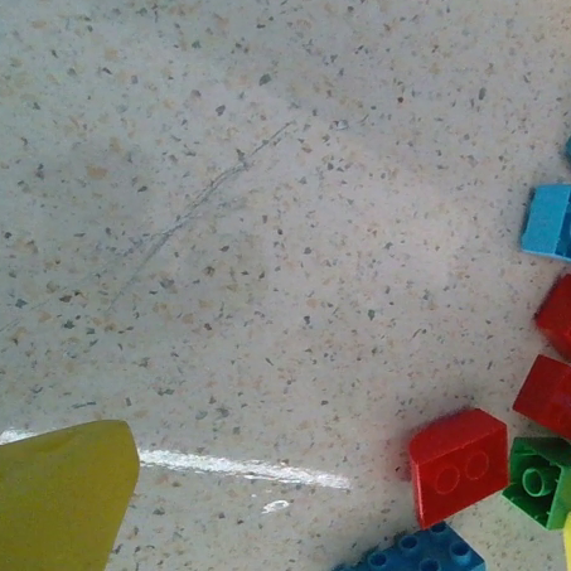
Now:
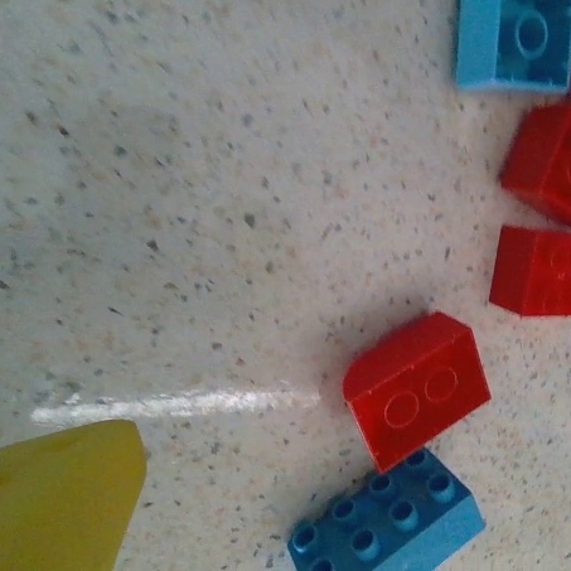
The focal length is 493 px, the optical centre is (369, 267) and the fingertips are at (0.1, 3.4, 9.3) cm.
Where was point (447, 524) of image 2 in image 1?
out of view
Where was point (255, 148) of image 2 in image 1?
[388, 265]
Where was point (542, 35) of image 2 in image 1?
out of view
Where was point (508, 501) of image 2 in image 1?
out of view
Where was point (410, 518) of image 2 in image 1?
out of view
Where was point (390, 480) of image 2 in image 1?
[417, 542]
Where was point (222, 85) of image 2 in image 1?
[380, 220]
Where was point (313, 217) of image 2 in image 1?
[411, 320]
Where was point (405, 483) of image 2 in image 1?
[429, 546]
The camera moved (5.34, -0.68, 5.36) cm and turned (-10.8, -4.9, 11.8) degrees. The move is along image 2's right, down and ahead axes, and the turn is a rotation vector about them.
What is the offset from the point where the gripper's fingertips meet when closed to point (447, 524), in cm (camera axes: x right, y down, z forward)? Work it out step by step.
Same point in image 1: out of view, so can't triangulate
Depth ≈ 16.7 cm
Right of the camera = (x - centre x) · depth / focal length = (447 - 369) · 16.7 / 493 = 2.6 cm
Down from the camera = (y - centre y) · depth / focal length = (524 - 267) · 16.7 / 493 = 8.7 cm
From the fingertips = (right, down, depth) - fingertips = (2.6, 8.7, 16.7) - (0.1, 3.4, 9.3) = (2.5, 5.3, 7.4) cm
Would the fingertips close on that exact spot? no
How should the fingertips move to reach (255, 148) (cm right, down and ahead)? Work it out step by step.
Same point in image 1: (388, 265)
Lens distortion: small
Without the rotation = (388, 265) rotated by (10.8, 4.9, -11.8) degrees = (421, 163)
Disparity in x = 421 - 255 = 166 px
Pixels from centre = 421 - 369 = 52 px
Depth = (focal length · move right - pixels from centre · move ahead) / disparity = (493 · 5.34 - 52 · 5.36) / 166 = (2632.62 - 278.72) / 166 = 2353.9 / 166 = 14.2 cm
Right of the camera = (x - centre x) · depth / focal length = (255 - 369) · 14.2 / 493 = -3.3 cm
Down from the camera = (y - centre y) · depth / focal length = (148 - 267) · 14.2 / 493 = -3.4 cm
From the fingertips = (right, down, depth) - fingertips = (-3.3, -3.4, 14.2) - (0.1, 3.4, 9.3) = (-3.4, -6.8, 4.9) cm
Would the fingertips close on that exact spot? no
